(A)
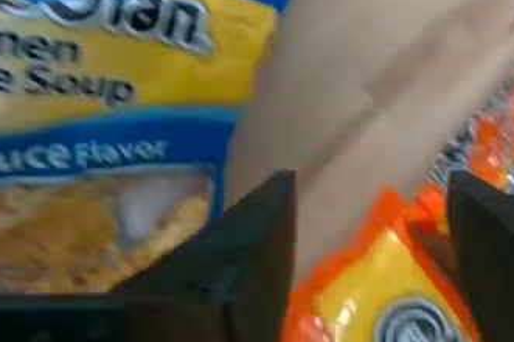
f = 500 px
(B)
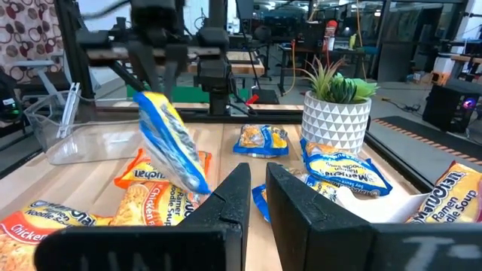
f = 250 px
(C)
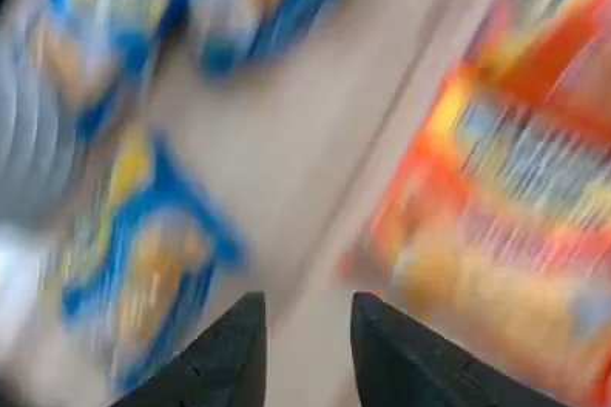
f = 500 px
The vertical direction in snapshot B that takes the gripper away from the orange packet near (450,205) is up.
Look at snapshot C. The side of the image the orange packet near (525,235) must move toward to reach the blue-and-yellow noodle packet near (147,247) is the left.
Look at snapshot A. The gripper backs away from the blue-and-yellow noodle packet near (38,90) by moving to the right.
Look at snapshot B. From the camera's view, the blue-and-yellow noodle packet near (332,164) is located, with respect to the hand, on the right.
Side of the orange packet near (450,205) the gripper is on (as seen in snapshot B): left
